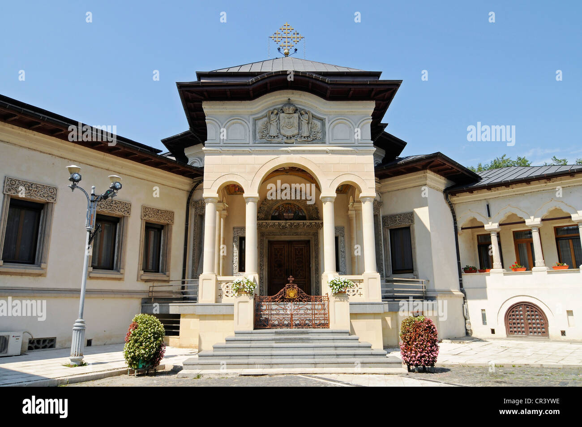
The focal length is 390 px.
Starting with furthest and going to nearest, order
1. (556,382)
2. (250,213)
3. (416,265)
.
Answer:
1. (416,265)
2. (250,213)
3. (556,382)

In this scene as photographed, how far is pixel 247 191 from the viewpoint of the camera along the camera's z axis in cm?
1189

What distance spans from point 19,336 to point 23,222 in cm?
312

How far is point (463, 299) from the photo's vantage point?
49.4 ft

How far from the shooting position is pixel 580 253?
47.6ft

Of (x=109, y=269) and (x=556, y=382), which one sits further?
(x=109, y=269)

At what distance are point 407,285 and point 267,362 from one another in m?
7.56

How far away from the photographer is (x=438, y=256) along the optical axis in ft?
47.2

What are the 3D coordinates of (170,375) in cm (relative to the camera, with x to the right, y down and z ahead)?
(-251, 338, 820)

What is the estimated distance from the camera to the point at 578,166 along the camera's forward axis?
13414 millimetres

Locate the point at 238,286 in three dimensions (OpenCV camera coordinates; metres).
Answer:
(-1.41, 1.94, 10.52)

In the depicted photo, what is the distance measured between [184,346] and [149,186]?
5.87 meters

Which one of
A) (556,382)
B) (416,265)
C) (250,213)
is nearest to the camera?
(556,382)

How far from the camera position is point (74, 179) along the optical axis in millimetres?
8773

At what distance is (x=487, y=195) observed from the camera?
50.1 feet

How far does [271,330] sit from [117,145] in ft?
24.8

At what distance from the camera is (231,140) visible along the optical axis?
12.3 metres

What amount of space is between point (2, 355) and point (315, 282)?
31.5ft

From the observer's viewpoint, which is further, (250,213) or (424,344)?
(250,213)

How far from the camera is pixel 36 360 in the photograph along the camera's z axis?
9125 millimetres

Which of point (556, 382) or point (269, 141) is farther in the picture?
point (269, 141)

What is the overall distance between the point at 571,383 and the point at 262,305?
7.03 metres
